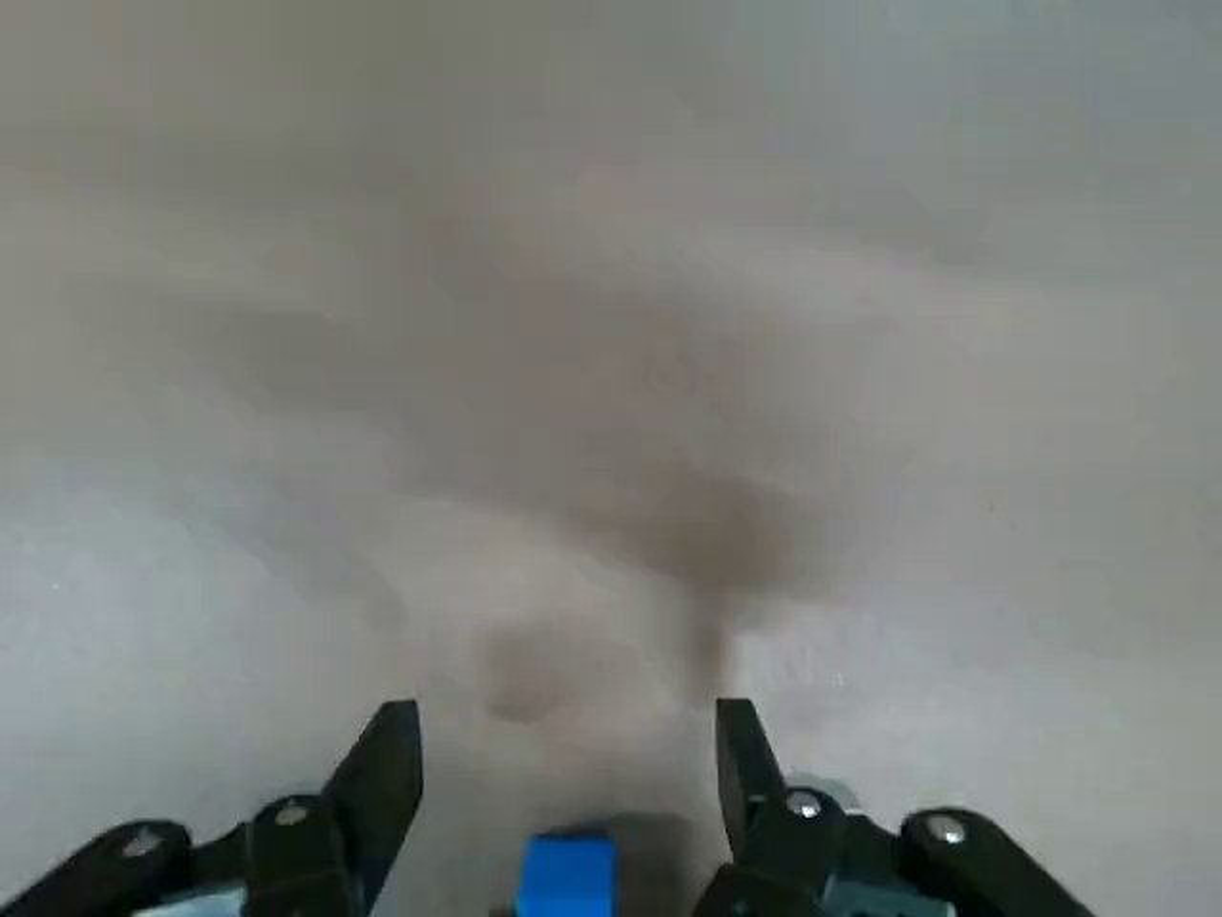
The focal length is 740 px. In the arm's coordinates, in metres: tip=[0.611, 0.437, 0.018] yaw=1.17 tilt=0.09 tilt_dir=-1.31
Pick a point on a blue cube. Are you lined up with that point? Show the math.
Blue cube: pixel (568, 874)
Where the gripper would land: (578, 699)
Error right in the picture ~ -0.001 m
Error up in the picture ~ -0.032 m
Picture right, in the arm's axes = (cos(yaw), sin(yaw)) = (cos(1.17), sin(1.17)) = (0.390, 0.921)
Picture up, in the arm's axes = (-sin(yaw), cos(yaw)) = (-0.921, 0.390)
Move = error right * picture right + error up * picture up = -0.001 * (0.390, 0.921) + (-0.032) * (-0.921, 0.390) = (0.029, -0.013) m
New position = tip + move = (0.611, 0.437) + (0.029, -0.013) = (0.640, 0.424) m
Length of the move = sqrt(0.029**2 + (-0.013)**2) = 0.032 m
Lined up (within 0.02 m)? 0.032 >= 0.02, so no
